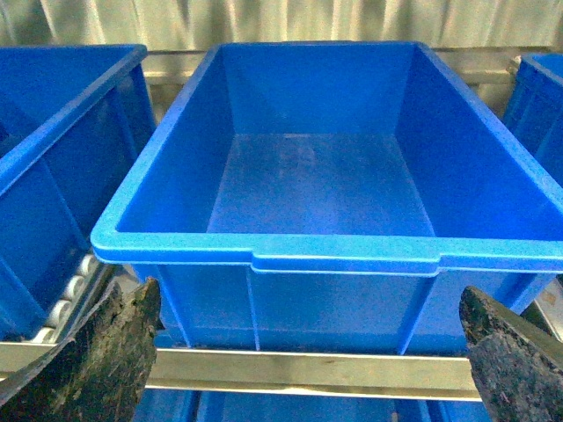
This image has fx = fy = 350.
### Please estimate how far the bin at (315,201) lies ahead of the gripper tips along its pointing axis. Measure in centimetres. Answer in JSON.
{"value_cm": 40}

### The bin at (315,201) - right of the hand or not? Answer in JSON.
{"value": true}

